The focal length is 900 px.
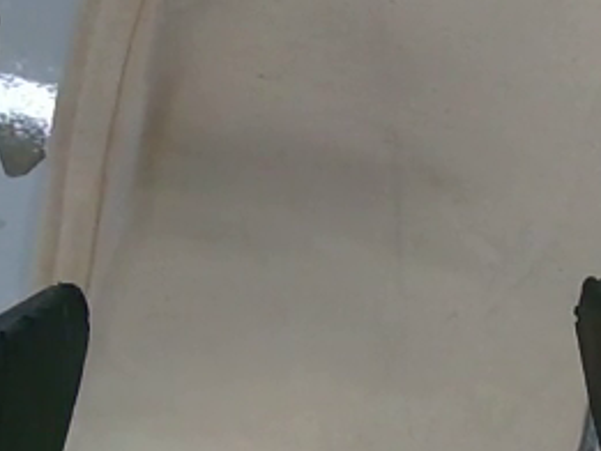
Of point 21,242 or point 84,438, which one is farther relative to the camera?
point 84,438

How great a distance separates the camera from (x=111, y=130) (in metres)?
0.220

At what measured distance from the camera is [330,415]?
24.8cm

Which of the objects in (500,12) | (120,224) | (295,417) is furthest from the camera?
(295,417)

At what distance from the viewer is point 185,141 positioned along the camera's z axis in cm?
22.0

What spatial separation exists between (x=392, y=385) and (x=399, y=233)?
44 mm

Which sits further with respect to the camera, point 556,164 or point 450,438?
point 450,438

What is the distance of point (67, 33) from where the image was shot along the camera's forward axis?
21.1 centimetres

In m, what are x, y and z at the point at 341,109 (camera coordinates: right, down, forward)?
(0.010, -0.028, 0.216)

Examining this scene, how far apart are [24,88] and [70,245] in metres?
0.041

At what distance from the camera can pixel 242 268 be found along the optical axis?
23.3 centimetres

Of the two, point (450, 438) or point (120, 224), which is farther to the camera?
point (450, 438)

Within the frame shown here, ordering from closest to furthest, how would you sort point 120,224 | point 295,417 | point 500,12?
point 500,12, point 120,224, point 295,417

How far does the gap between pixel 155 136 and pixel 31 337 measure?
97mm

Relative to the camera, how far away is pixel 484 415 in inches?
9.78

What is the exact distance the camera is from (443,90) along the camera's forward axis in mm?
214

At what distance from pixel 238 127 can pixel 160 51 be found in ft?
0.084

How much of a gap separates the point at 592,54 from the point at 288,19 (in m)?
0.074

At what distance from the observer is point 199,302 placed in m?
0.236

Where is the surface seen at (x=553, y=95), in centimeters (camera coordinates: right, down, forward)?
(6.2, -3.2, 21.4)

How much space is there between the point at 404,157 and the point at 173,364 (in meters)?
0.082

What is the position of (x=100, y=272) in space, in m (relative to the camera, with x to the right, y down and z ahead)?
(-0.050, 0.011, 0.233)

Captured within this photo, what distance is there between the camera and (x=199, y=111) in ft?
0.713
